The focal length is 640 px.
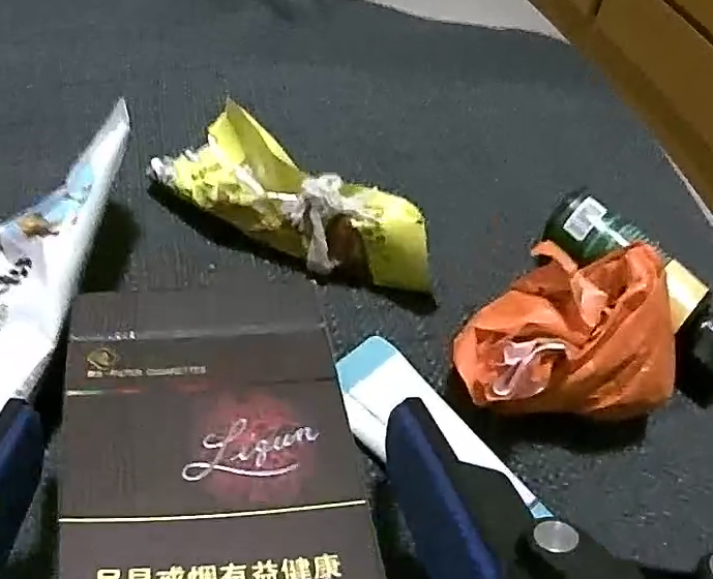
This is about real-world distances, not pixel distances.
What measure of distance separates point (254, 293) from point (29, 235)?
0.181ft

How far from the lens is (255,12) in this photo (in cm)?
29.7

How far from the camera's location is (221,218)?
0.17m

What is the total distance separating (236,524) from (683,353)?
12.8cm

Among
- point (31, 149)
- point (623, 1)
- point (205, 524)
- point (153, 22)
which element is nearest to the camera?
point (205, 524)

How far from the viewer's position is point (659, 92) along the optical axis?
1238 millimetres

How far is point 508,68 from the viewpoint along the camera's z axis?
254mm

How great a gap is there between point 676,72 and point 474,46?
1.16 metres

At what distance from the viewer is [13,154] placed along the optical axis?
0.17m

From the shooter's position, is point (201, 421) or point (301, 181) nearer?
point (201, 421)

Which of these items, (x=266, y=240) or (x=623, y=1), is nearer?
(x=266, y=240)

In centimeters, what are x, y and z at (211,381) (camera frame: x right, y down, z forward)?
(-2.6, 1.7, 11.3)

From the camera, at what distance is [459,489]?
91 mm

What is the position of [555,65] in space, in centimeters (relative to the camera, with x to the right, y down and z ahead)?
(9.2, -9.6, 26.2)

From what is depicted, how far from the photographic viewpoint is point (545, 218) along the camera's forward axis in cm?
19.7

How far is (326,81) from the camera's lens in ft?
0.73

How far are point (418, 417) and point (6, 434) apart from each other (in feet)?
0.23

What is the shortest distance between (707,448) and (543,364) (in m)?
0.07

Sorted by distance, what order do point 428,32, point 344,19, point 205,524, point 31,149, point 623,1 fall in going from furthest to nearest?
point 623,1 → point 344,19 → point 428,32 → point 31,149 → point 205,524

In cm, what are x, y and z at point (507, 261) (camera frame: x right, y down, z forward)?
(4.5, -0.8, 18.3)

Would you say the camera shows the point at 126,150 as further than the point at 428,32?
No

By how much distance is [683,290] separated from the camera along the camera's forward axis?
0.16 meters

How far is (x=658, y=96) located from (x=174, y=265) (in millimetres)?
1364
